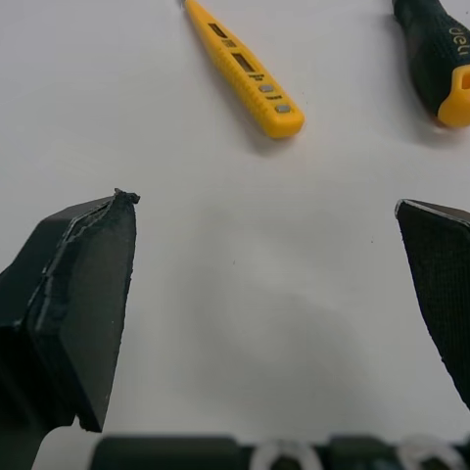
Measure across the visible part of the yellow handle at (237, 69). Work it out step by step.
True span ≈ 1.8 cm
Endpoints: (226, 79), (254, 57)
Apparent span = √((254 − 226)² + (79 − 57)²) = 36 px
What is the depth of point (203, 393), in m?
0.12
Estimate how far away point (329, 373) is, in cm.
11.0
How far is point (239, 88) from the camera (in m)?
0.18
